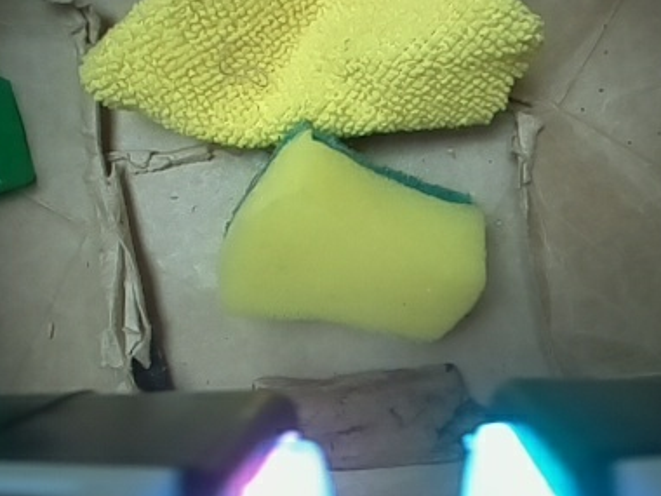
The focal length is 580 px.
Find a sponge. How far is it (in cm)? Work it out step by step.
Position in the image: (341, 241)
Edges: (345, 322), (368, 163)
Size in pixels = √((368 − 345)² + (322 − 163)²) = 161 px
Actual size ≈ 3.7 cm
Depth = focal length × actual size ÷ size in pixels = 580 × 3.7 ÷ 161 = 13.3 cm
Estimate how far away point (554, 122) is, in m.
0.148
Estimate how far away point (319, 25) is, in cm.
12.9
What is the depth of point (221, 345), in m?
0.155
